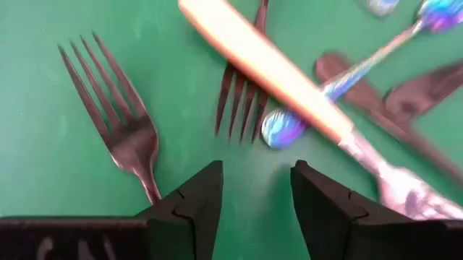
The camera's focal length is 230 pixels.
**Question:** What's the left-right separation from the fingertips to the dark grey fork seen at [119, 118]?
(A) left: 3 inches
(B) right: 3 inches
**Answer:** A

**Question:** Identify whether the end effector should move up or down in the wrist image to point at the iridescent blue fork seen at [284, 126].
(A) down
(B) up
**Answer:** B

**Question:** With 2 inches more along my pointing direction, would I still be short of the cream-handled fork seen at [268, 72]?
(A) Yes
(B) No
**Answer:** B

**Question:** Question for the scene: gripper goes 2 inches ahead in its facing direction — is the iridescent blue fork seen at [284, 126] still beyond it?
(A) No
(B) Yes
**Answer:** A

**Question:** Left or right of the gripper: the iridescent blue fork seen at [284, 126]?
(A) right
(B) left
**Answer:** A

